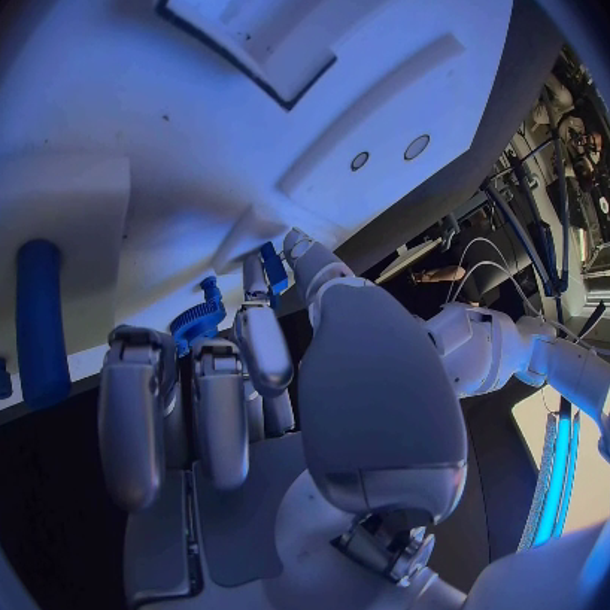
### depth of the spot at 252,152
[centimeters]
7.5cm

### How far from the camera would you say the spot at 219,215 is in centimeters?
9.7cm

### Relative to the camera, is the spot at 151,212 nearer than the spot at 166,306? True or false?
True

### Which is closest to the camera between the spot at 272,212 and the spot at 385,134?
The spot at 385,134

### What depth would a depth sensor at the camera report for the spot at 395,109 in centimeters?
7.5cm

### Q: distance between the spot at 272,212 and the spot at 252,152 in centimeters?
4.1cm

